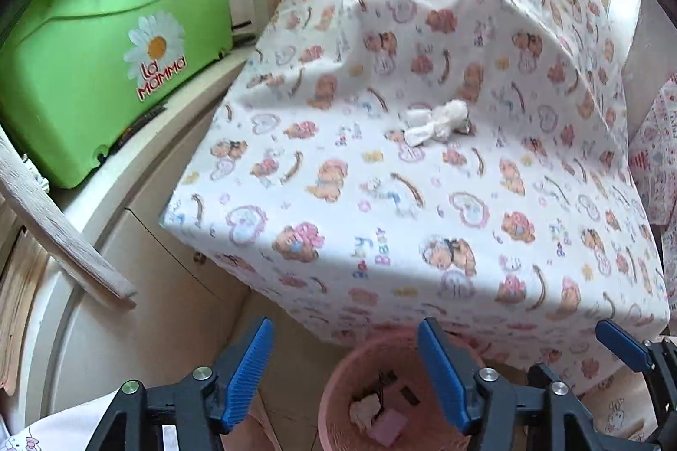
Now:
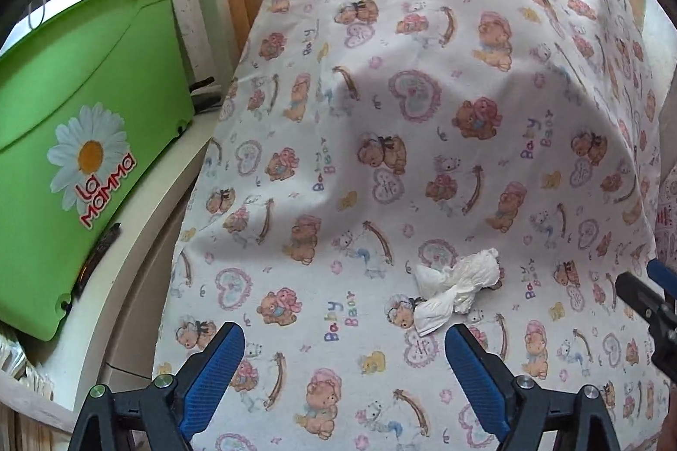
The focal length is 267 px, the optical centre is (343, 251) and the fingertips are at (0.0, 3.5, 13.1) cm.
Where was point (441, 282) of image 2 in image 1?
[423, 116]
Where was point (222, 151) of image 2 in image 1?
[263, 55]
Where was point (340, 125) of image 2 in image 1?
[354, 25]
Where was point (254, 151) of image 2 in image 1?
[289, 51]
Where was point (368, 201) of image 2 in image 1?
[371, 73]
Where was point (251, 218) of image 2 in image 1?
[287, 77]
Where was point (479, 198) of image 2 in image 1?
[449, 73]
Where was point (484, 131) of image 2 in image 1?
[446, 28]
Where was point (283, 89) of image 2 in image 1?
[314, 14]
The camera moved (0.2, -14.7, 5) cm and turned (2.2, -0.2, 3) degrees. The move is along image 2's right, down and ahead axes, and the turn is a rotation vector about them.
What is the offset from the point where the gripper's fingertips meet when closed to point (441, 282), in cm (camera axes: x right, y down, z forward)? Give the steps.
Same point in image 1: (423, 116)
Lens distortion: too large to triangulate
Estimated depth ≈ 17.8 cm
Right of the camera ≈ 6.9 cm
Down from the camera ≈ 2.2 cm
From the fingertips = (right, down, depth) - fingertips = (6.9, 2.2, 17.8) - (0.0, 3.5, 13.1) = (6.9, -1.3, 4.7) cm
Between the fingers? no
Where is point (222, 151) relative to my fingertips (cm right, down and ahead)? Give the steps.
Same point in image 1: (263, 55)
Lens distortion: too large to triangulate
Estimated depth ≈ 23.8 cm
Right of the camera ≈ -12.3 cm
Down from the camera ≈ -10.1 cm
From the fingertips = (right, down, depth) - fingertips = (-12.3, -10.1, 23.8) - (0.0, 3.5, 13.1) = (-12.3, -13.6, 10.7) cm
Between the fingers? no
